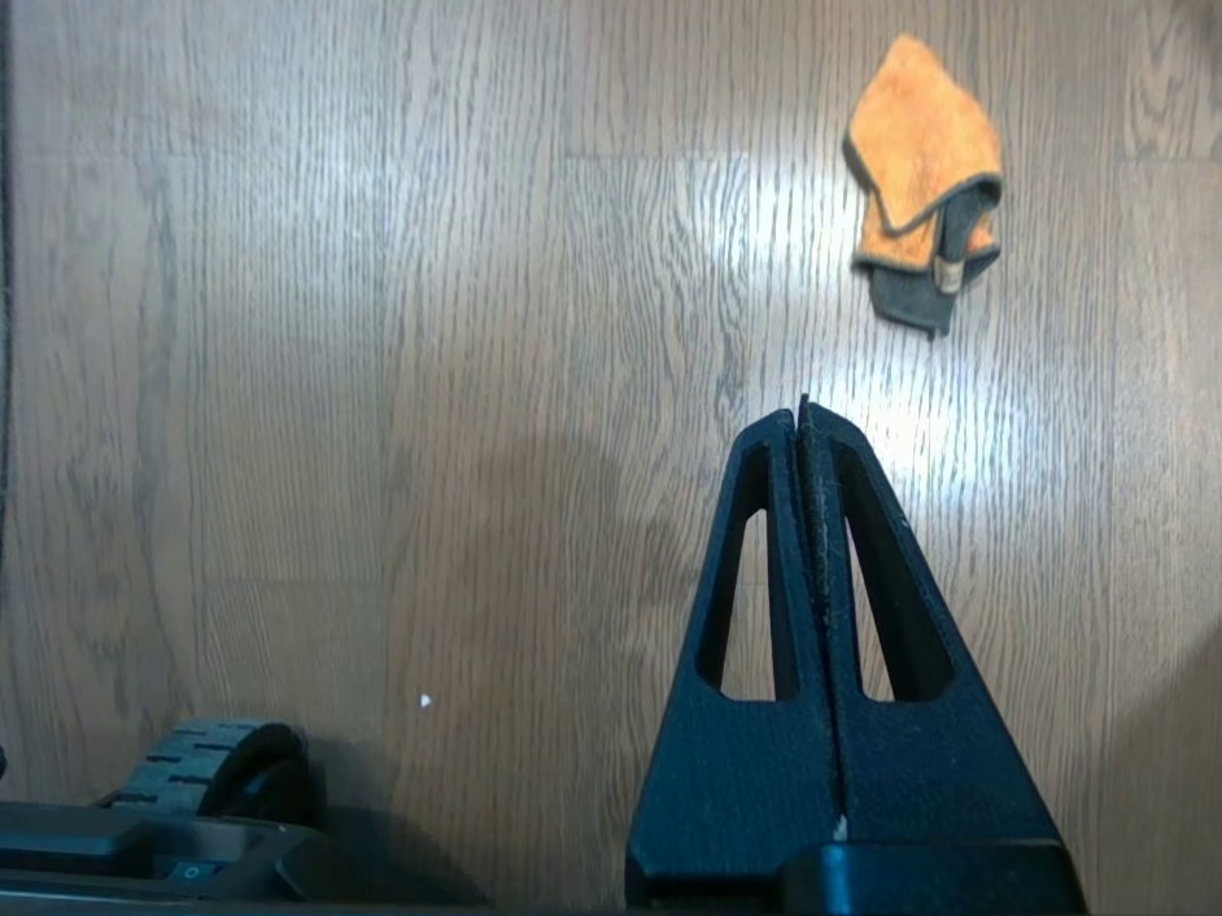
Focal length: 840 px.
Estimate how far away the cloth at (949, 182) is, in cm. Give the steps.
True span ≈ 8.9 cm
Opposite edges: (866, 190), (1002, 177)
Span in pixels = √((1002 − 866)² + (190 − 177)²) = 137 px
Distance = focal length × true span / span in pixels = 840 × 8.9 / 137 = 54.6 cm
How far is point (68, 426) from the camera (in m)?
0.594
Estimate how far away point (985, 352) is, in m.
0.578
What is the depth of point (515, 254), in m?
0.584
